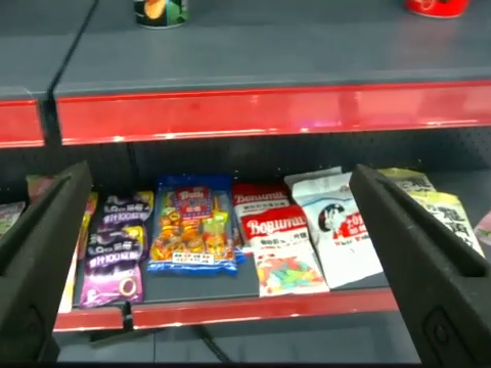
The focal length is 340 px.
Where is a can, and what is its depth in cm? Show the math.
Position in the image: (159, 18)
Opposite edges: (136, 14), (187, 14)
Span in pixels = 187 - 136 = 51 px
True span: about 6.1 cm
Distance = focal length * true span / span in pixels = 340 * 6.1 / 51 = 40.7 cm
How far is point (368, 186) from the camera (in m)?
0.11
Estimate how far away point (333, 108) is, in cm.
29.6
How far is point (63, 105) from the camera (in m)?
0.29
